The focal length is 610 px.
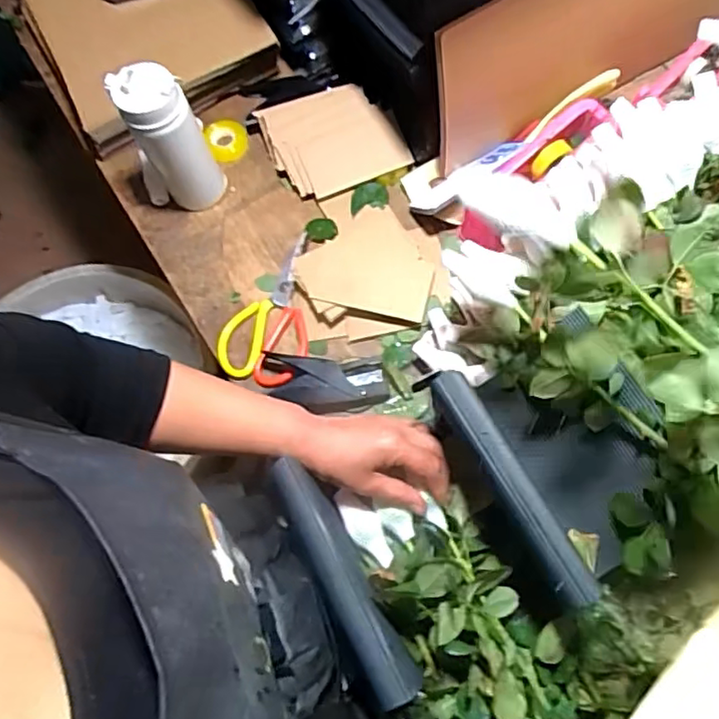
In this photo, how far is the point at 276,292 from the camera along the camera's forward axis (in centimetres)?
78.8

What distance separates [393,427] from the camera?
0.567m

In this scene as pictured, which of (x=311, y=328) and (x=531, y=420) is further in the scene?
(x=311, y=328)

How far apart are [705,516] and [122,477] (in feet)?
1.351

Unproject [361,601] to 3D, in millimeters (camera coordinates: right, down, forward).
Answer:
(2, 192, 489)

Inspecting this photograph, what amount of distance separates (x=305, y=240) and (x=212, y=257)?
0.125m

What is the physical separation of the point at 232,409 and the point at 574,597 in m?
0.319

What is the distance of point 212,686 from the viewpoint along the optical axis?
270 mm

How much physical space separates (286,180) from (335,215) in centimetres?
8.9

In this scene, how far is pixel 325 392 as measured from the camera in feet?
2.339

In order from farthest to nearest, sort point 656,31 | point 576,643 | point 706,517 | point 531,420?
point 656,31 → point 531,420 → point 576,643 → point 706,517

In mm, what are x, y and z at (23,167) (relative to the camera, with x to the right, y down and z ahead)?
(-1085, -625, 2093)

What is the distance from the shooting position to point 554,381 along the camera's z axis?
524 mm

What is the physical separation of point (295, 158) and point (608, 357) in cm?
57.8

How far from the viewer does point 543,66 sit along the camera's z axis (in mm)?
749

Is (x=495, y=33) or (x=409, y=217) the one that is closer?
(x=495, y=33)

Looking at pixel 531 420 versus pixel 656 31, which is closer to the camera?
pixel 531 420

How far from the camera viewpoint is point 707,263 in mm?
511

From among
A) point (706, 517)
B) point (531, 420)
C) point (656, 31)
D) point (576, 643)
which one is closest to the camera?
point (706, 517)

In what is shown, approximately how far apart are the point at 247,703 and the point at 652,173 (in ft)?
1.677

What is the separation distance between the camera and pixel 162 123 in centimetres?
70.0

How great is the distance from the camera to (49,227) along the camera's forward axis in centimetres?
197.1

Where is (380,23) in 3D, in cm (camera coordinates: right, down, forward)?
(2.5, -38.3, 70.1)
